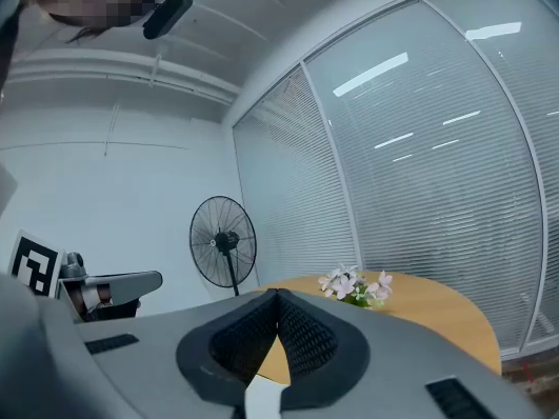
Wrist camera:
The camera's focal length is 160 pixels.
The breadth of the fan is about 61.2 centimetres.
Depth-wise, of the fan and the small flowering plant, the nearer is the small flowering plant.
